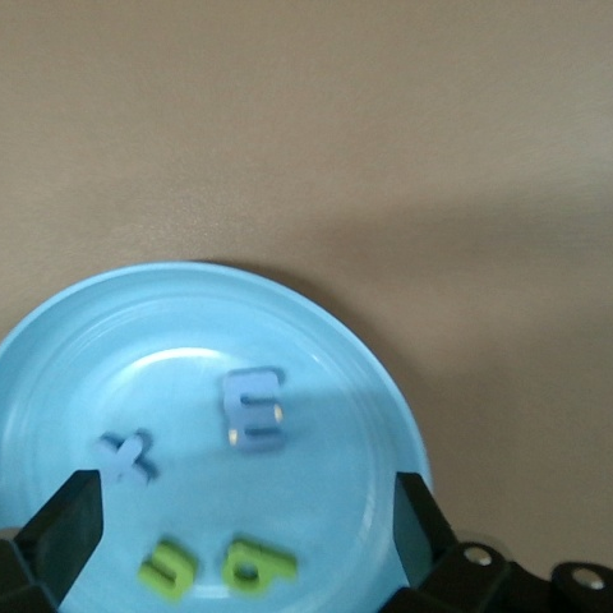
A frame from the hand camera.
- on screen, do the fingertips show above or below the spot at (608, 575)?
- Above.
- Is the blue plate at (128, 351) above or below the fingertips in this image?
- Above.
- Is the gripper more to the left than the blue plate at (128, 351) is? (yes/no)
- No.
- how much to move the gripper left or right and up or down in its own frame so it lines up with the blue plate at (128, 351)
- 5.6 centimetres left; 4.0 centimetres up.
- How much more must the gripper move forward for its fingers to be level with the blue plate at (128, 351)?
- 5.9 centimetres forward.
